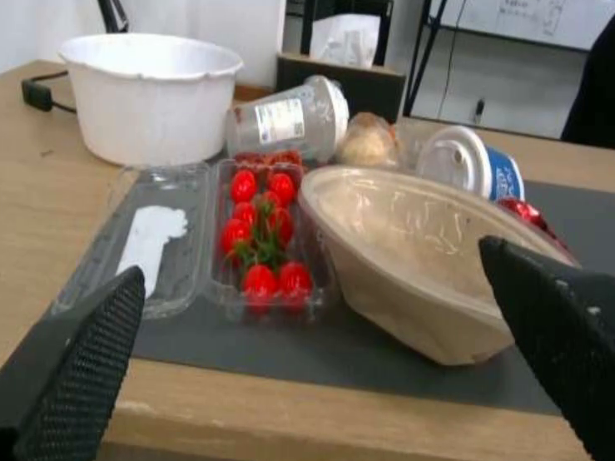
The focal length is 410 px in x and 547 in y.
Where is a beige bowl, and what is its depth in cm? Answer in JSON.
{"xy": [401, 232], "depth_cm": 34.4}
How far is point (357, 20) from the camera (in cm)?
71.3
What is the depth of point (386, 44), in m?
2.653
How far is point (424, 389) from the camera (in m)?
0.269
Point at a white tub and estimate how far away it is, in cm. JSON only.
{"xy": [155, 93], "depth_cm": 42.6}
